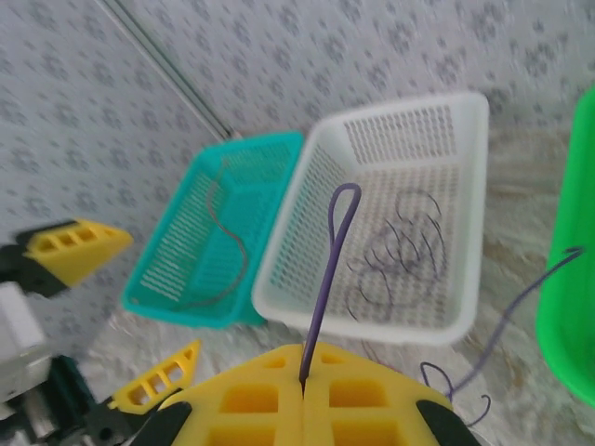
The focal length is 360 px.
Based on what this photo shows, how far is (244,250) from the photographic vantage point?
665 millimetres

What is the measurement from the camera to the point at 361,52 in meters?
0.582

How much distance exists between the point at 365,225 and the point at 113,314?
56.0cm

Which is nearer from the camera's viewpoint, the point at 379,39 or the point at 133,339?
the point at 379,39

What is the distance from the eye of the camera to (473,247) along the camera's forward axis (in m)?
0.366

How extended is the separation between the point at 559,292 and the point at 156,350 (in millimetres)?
606

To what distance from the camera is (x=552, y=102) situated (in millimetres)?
508

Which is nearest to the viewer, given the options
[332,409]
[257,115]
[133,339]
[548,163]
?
[332,409]

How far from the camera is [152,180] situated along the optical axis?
2.819 ft

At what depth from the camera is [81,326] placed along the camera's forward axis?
30.58 inches

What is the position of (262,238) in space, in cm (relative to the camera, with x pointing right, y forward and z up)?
(-5.1, 51.7, -2.1)

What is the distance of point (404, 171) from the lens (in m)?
0.592

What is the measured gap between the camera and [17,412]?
0.636 ft

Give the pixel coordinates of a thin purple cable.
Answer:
(327, 279)

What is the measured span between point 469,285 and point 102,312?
772mm

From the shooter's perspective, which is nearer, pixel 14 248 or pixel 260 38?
pixel 14 248

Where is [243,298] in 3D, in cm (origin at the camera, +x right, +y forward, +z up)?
(-7.3, 47.5, -9.9)

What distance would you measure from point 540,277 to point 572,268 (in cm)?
9.0
